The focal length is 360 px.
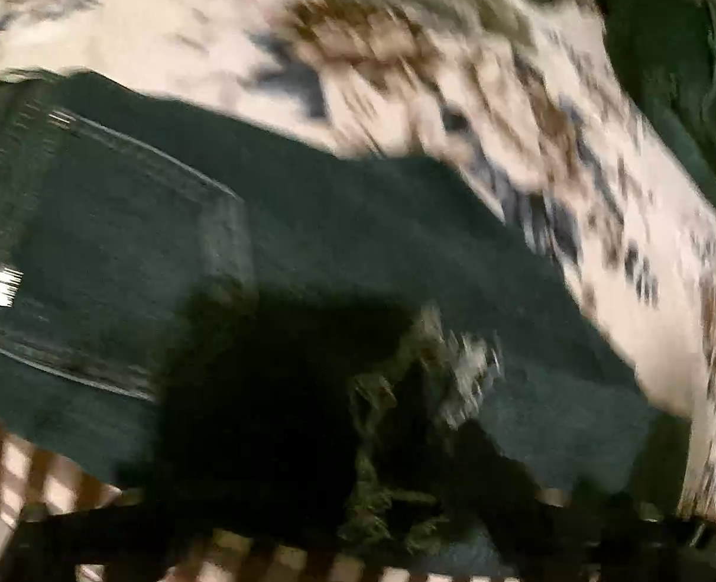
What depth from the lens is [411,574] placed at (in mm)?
136

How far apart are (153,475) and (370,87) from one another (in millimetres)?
234

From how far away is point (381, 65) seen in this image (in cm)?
21.4

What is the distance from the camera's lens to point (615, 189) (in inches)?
10.73

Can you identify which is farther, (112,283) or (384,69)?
(384,69)

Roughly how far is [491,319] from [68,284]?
0.609ft

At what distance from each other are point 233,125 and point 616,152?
38.3 cm

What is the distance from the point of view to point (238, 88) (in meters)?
0.176

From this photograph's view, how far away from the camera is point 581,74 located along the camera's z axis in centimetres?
34.3

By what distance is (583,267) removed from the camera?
221 mm

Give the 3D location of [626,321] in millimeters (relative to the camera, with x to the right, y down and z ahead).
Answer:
(211, 19, 225)

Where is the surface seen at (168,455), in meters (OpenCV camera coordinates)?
(-0.066, 0.056, 0.104)

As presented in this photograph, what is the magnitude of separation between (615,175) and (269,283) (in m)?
0.347

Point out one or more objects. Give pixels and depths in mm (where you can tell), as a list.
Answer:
- back pocket (100,266): 107 mm
- floral bedspread (194,35): 180 mm
- frayed hem (431,396)

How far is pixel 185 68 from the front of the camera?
0.171m

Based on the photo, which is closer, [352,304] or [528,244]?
[352,304]

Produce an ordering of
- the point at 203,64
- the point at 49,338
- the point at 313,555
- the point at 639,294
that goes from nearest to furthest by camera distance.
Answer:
the point at 49,338, the point at 313,555, the point at 203,64, the point at 639,294

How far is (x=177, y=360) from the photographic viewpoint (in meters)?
0.114
